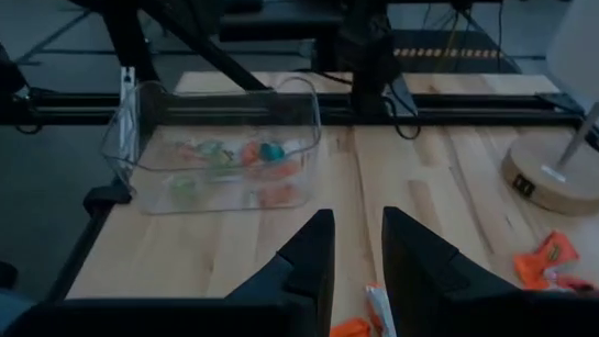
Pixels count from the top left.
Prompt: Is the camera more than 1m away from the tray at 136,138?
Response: no

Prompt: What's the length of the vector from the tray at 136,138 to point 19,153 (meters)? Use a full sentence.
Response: distance from the tray at 136,138 to point 19,153 is roughly 1.685m

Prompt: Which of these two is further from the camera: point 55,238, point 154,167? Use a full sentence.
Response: Of point 55,238 and point 154,167, the camera is farther from point 55,238.

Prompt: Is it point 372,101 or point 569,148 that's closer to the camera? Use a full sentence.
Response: In the comparison between point 372,101 and point 569,148, the closer to the camera is point 569,148.

